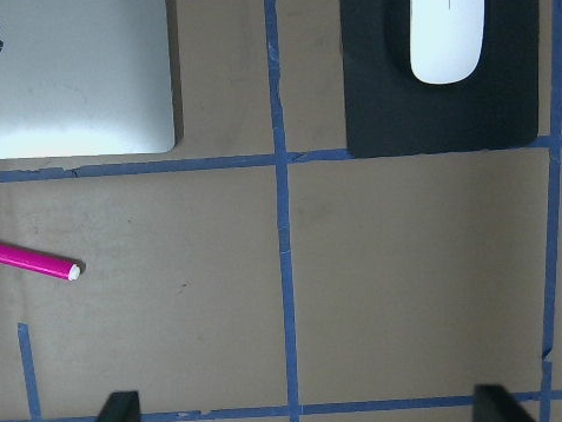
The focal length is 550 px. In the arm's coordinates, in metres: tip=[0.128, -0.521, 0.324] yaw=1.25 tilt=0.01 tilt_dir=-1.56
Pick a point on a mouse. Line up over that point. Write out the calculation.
Mouse: pixel (448, 8)
Where the gripper would land: (280, 225)
Gap right in the picture ≈ 0.135 m
Gap up in the picture ≈ 0.174 m
Picture right, in the arm's axes = (cos(yaw), sin(yaw)) = (cos(1.25), sin(1.25)) = (0.315, 0.949)
Picture up, in the arm's axes = (-sin(yaw), cos(yaw)) = (-0.949, 0.315)
Move = gap right · picture right + gap up · picture up = 0.135 · (0.315, 0.949) + 0.174 · (-0.949, 0.315) = (-0.123, 0.183) m
Target = tip + move = (0.128, -0.521) + (-0.123, 0.183) = (0.005, -0.338) m
Length of the move = √((-0.123)² + 0.183²) = 0.220 m
Already lined up (within 0.02 m)? 0.220 ≥ 0.02, so no
